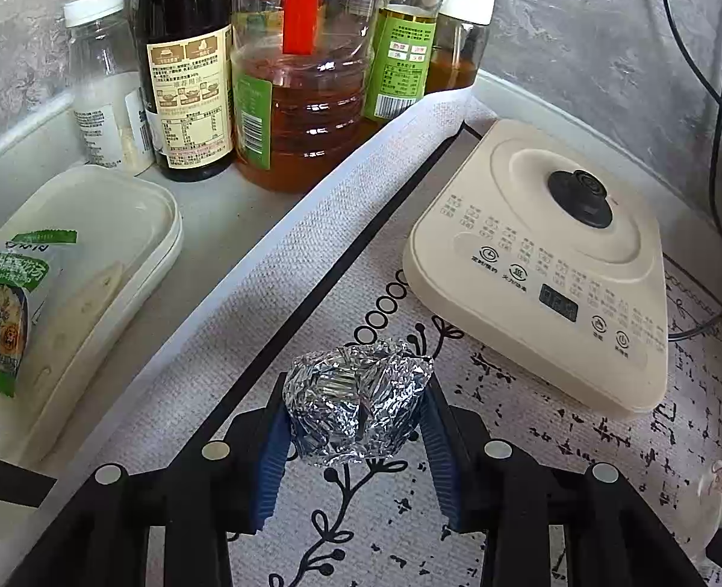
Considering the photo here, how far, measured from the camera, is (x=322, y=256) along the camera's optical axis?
190mm

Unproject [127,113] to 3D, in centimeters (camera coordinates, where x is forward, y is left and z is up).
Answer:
(17.8, 14.5, 11.2)

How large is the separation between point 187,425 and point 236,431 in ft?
0.216

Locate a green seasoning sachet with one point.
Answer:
(7, 299)

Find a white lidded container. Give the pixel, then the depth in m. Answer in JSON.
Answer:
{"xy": [71, 276], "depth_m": 0.145}

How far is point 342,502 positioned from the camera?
0.429 feet

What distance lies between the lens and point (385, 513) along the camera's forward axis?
0.130 m

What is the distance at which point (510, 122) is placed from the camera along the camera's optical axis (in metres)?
0.274

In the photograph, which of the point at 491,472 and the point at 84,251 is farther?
the point at 84,251

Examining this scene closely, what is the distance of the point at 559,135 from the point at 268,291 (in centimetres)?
28.1

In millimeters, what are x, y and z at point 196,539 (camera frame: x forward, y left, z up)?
(51, 29, -44)

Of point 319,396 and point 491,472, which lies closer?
point 491,472

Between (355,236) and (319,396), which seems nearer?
(319,396)

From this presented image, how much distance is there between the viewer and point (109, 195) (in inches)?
7.02

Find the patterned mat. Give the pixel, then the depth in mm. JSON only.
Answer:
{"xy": [384, 565], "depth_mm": 117}

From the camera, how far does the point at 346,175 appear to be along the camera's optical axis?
0.617 ft

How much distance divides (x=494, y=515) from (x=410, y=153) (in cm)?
22.5

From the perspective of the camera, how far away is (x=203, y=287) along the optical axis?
0.583 feet

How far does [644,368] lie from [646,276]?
3.01 inches

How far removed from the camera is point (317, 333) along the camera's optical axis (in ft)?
0.564
